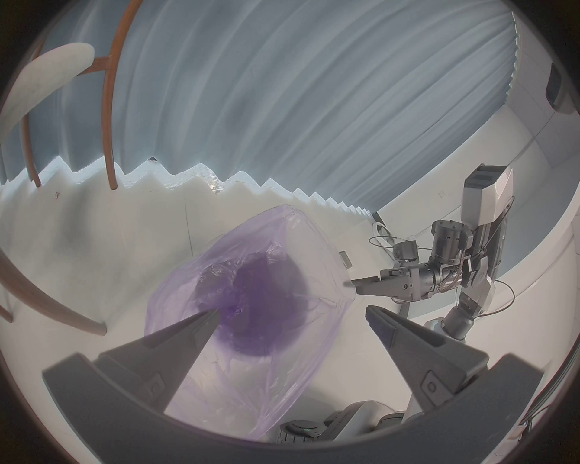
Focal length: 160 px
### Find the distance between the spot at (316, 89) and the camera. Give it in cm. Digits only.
44.5

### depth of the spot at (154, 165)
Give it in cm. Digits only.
46.4

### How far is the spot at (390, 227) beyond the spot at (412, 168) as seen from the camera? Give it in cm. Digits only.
71.3

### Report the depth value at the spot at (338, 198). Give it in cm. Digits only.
127.4

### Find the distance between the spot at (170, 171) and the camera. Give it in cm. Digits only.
45.3

